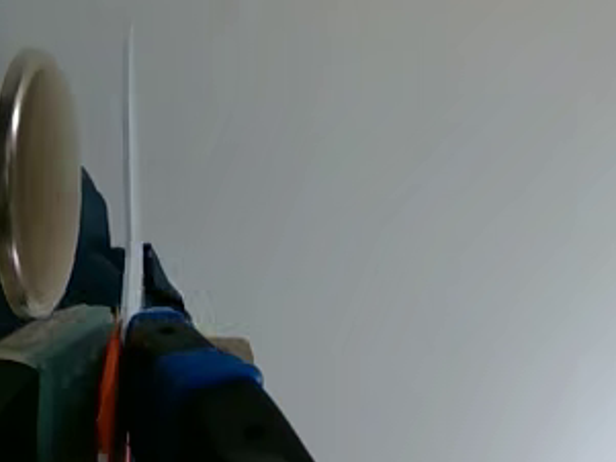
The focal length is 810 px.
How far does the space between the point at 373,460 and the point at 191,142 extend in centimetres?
60.7

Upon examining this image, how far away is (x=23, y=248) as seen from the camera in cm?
12.8

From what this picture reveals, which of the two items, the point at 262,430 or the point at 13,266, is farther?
the point at 13,266

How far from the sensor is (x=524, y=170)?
1.076m

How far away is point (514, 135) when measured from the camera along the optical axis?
1.056 meters

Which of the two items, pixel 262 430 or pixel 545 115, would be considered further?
pixel 545 115

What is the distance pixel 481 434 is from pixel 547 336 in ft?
0.651

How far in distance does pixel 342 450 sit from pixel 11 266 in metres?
1.196

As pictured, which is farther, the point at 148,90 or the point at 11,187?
the point at 148,90

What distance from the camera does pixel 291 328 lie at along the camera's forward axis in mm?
1145

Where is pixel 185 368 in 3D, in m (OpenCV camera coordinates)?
(-0.016, 0.018, 0.102)

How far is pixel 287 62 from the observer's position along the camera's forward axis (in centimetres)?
99.4

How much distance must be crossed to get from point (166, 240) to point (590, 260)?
0.571m

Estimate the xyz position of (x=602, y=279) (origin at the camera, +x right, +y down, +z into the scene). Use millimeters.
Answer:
(397, 69, 1149)

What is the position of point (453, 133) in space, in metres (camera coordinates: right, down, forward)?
(0.177, -0.119, 1.049)

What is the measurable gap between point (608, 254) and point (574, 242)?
5.3 cm

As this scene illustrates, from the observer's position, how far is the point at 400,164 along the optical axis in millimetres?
1059

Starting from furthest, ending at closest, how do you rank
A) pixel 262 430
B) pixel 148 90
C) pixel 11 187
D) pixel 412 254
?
1. pixel 412 254
2. pixel 148 90
3. pixel 11 187
4. pixel 262 430

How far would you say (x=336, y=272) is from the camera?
1115 mm

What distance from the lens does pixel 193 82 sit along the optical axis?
0.992 metres

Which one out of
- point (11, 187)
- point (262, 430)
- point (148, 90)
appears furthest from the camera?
point (148, 90)

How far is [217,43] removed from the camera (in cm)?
97.6

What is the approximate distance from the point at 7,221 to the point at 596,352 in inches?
46.80
